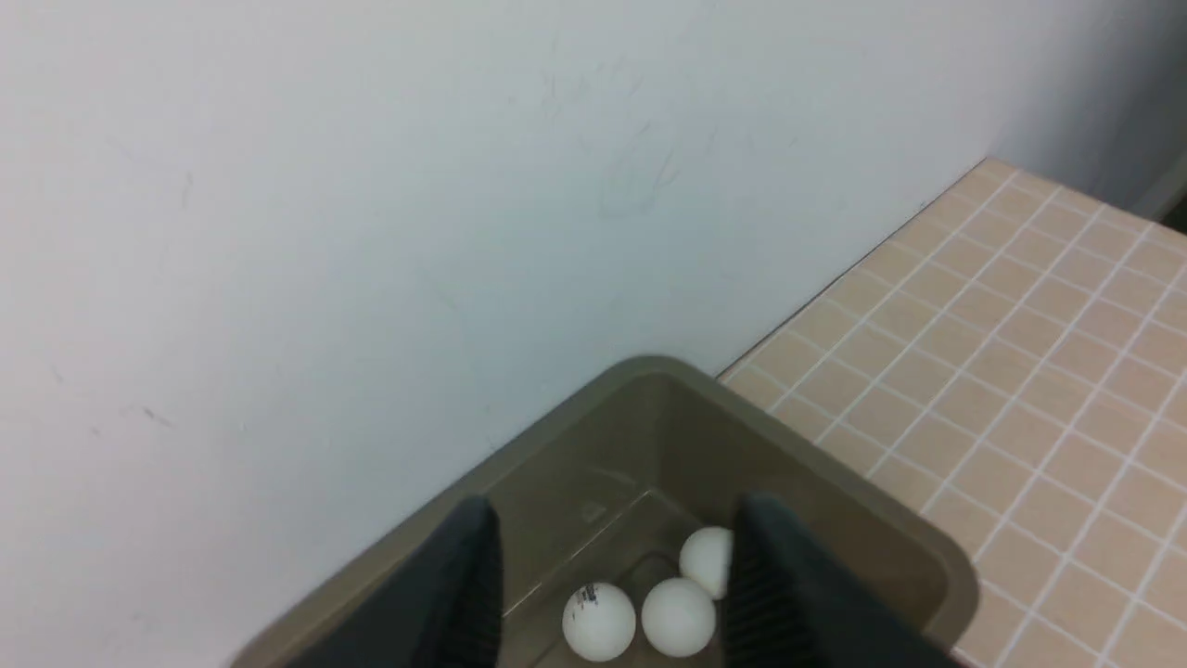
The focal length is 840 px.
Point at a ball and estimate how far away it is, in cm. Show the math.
Position in the image: (678, 606)
Endpoints: (646, 634), (711, 601)
Size in pixels = sqrt((711 - 646)**2 + (634 - 601)**2) = 73 px
Actual size ~ 4.0 cm
Depth = focal length * actual size / size in pixels = 840 * 4.0 / 73 = 46.0 cm
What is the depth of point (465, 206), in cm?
34.7
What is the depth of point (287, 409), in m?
0.340
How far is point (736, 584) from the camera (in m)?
0.109
